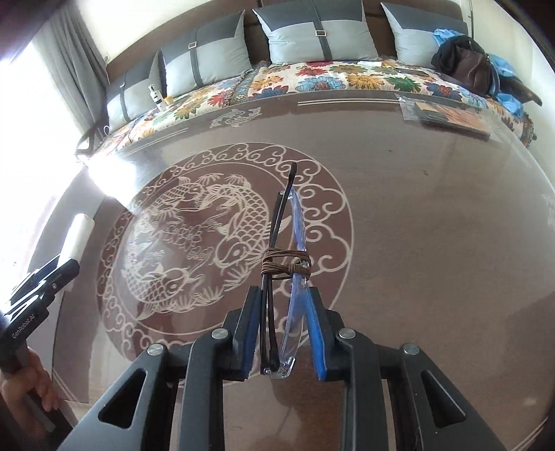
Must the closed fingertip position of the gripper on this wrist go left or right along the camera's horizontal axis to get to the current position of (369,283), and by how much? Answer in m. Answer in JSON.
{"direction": "right", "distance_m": 0.070}

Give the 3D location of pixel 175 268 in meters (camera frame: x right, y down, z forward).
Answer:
(-0.113, 0.033, 0.209)

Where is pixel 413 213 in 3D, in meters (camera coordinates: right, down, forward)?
(0.132, -0.024, 0.183)

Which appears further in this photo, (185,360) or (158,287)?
(158,287)

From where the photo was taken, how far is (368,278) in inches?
6.39

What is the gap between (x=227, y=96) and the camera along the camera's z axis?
0.675m

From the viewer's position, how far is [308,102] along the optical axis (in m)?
0.352

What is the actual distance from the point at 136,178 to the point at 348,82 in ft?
2.291

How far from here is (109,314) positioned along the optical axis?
0.195 m

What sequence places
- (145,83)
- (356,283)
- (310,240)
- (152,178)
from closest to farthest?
(356,283) → (310,240) → (152,178) → (145,83)

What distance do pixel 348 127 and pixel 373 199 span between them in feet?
0.489

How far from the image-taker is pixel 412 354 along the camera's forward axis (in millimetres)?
59

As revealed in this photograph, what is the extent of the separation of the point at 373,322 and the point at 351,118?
30.1cm

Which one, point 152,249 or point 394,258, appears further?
point 152,249

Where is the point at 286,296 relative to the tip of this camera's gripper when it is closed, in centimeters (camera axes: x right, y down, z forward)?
(0.3, 1.1, 4.0)

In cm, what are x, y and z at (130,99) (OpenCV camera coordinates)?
(-101.9, -93.6, 94.1)

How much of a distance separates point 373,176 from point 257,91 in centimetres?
67.1

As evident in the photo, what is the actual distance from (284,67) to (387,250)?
1055mm

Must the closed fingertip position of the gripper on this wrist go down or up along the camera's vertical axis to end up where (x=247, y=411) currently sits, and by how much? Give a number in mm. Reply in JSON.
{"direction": "down", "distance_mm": 98}

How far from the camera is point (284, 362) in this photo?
11.0cm

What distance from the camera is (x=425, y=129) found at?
25.0 cm

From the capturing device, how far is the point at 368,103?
31.5 centimetres

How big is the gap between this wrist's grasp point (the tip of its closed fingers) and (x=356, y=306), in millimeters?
64

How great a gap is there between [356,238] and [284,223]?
7.0cm

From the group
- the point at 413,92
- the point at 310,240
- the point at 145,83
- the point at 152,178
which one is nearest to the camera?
the point at 310,240

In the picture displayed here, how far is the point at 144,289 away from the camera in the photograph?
20.3 cm

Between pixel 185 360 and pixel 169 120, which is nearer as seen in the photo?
pixel 185 360
